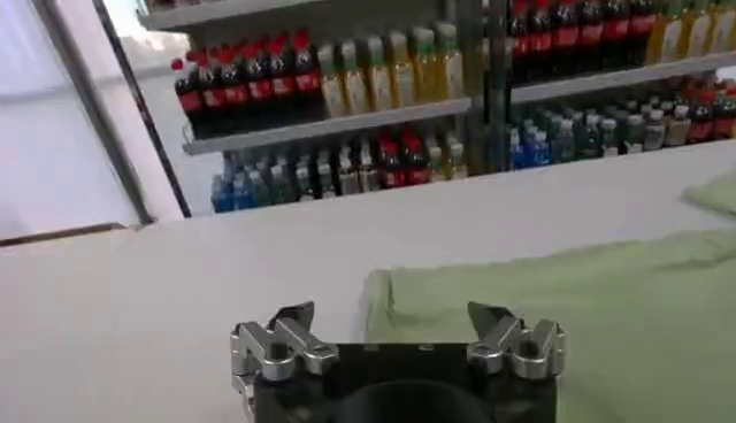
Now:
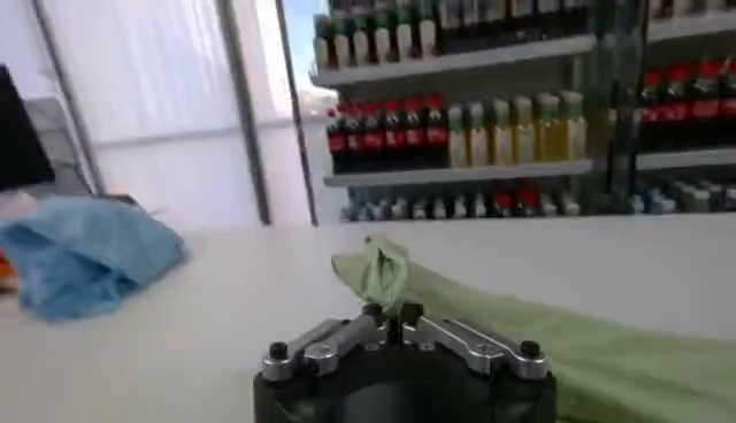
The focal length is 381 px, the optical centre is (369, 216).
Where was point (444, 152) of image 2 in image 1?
[319, 101]
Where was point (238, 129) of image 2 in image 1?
[70, 88]
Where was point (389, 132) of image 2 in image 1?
[252, 83]
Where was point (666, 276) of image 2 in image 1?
[542, 257]
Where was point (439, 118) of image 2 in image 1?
[308, 62]
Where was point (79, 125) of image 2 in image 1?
out of view
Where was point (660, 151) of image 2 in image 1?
[531, 83]
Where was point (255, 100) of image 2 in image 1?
[84, 50]
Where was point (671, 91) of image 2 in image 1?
[537, 20]
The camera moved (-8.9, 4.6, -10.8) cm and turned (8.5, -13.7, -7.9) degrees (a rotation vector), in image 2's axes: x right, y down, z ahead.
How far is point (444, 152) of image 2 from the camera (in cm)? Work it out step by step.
In image 1: (319, 101)
Lens distortion: small
Corrected for the turn = (319, 101) rotated by (-8.5, 13.7, 7.9) degrees = (423, 161)
Parallax in x = 423 - 444 = -21 px
Pixels from centre = 423 - 369 = 54 px
Depth = (focal length · move right - pixels from centre · move ahead) / parallax = (381 · (-8.9) - 54 · (-10.8)) / (-21) = (-3390.9 - (-583.2)) / (-21) = -2807.7 / (-21) = 133.7 cm
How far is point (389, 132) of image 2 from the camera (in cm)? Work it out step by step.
In image 1: (252, 83)
Lens distortion: small
Corrected for the turn = (252, 83) rotated by (-8.5, 13.7, 7.9) degrees = (363, 140)
Parallax in x = 363 - 389 = -26 px
Pixels from centre = 363 - 369 = -6 px
Depth = (focal length · move right - pixels from centre · move ahead) / parallax = (381 · (-8.9) - (-6) · (-10.8)) / (-26) = (-3390.9 - 64.8) / (-26) = -3455.7 / (-26) = 132.9 cm
